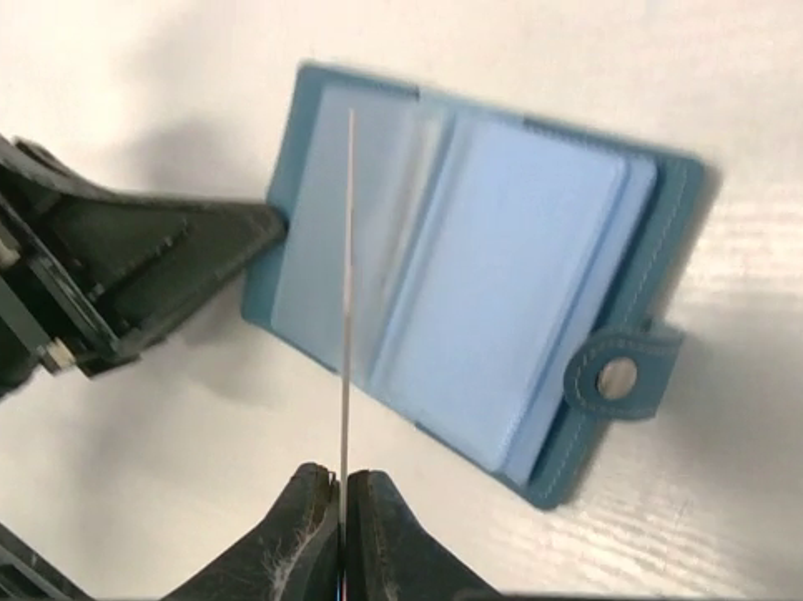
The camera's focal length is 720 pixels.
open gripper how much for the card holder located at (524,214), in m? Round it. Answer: Around 0.10 meters.
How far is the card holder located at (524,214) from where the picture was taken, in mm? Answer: Around 218 millimeters.
